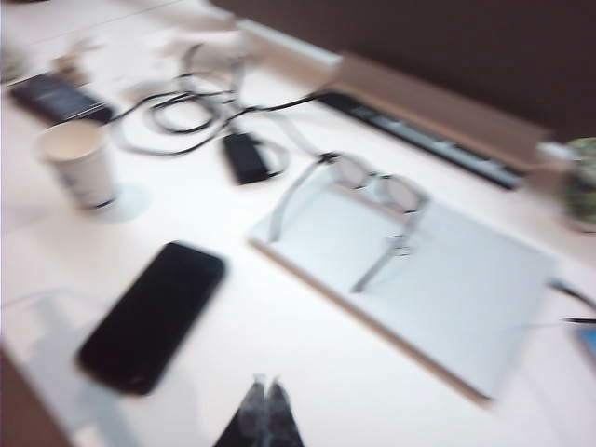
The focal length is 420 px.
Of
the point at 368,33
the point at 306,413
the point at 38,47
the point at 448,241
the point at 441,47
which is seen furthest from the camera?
the point at 38,47

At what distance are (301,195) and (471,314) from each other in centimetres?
24.7

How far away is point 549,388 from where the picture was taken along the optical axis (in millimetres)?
390

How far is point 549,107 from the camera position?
2.009ft

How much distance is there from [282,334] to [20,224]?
13.74 inches

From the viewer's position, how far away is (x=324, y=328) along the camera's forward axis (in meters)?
0.427

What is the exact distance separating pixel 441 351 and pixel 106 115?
1.921 feet

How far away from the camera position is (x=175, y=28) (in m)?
0.940

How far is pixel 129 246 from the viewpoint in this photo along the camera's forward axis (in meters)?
0.494

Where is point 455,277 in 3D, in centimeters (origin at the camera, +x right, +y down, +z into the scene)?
(16.5, 6.1, 46.1)

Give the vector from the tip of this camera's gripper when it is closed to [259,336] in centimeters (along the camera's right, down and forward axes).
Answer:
(-3.5, 7.6, 32.2)

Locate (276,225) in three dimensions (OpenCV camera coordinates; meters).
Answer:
(-0.033, 0.004, 0.509)

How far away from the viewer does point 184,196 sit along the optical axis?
559 millimetres

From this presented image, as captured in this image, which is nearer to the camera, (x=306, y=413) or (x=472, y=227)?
(x=306, y=413)

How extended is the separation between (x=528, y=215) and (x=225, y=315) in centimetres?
40.6

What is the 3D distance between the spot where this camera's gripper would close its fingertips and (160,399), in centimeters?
32.2

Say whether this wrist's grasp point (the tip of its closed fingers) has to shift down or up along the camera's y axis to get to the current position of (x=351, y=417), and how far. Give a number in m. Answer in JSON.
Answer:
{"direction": "down", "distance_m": 0.131}

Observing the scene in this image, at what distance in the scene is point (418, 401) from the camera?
378 mm

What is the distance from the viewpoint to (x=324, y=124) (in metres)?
0.693

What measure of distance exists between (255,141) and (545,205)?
0.408m

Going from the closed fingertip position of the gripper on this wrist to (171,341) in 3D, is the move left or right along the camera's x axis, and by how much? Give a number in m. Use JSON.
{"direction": "left", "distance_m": 0.115}

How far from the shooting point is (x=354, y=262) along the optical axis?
473 mm

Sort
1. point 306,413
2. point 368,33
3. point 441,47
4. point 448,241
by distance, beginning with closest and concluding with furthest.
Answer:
point 306,413 → point 448,241 → point 441,47 → point 368,33

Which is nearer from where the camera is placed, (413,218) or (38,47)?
(413,218)

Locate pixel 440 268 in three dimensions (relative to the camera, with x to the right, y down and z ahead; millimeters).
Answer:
(152, 51, 470)

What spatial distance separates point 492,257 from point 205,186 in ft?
1.210

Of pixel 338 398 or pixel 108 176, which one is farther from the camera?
pixel 108 176
